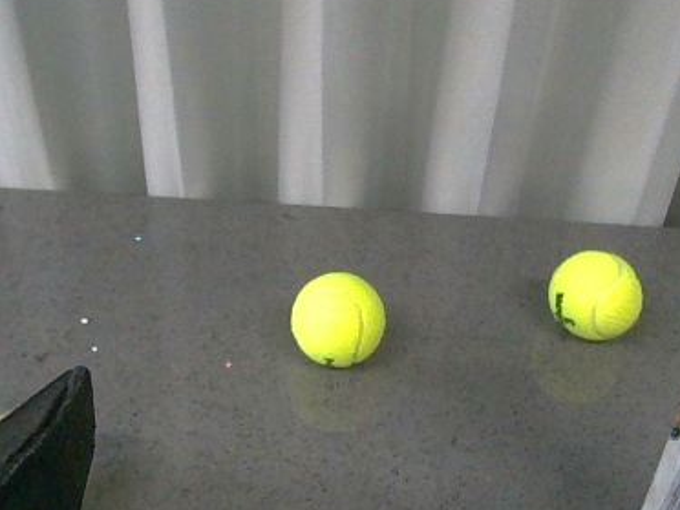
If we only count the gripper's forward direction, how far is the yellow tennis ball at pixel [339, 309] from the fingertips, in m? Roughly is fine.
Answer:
0.34 meters
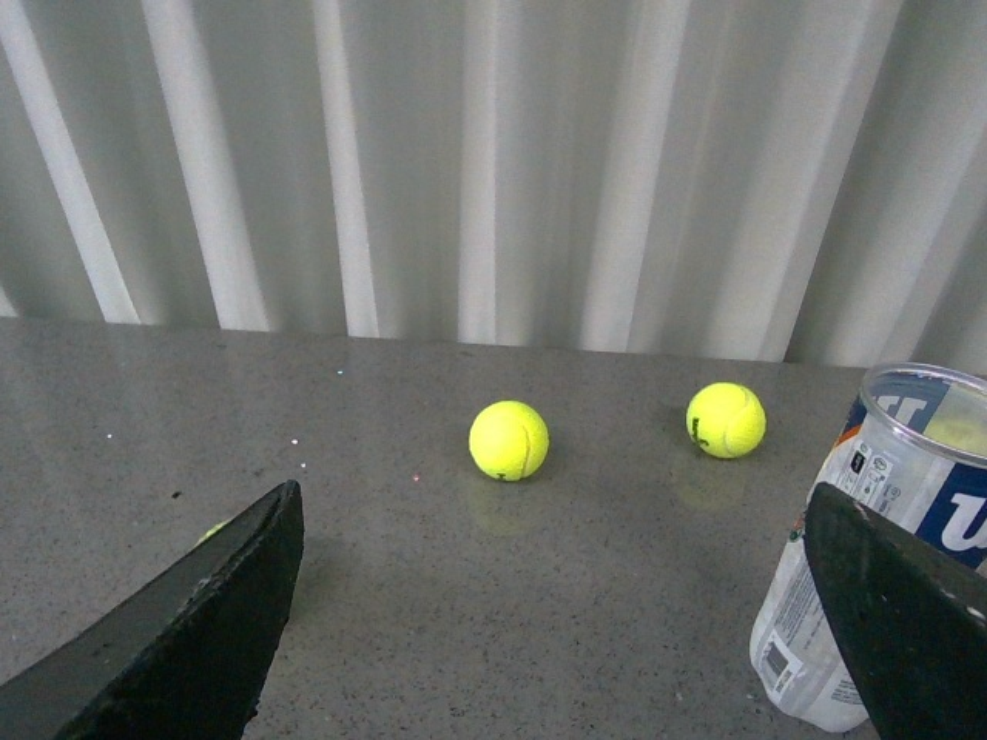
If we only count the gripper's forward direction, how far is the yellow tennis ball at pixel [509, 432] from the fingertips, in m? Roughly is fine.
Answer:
0.34 meters
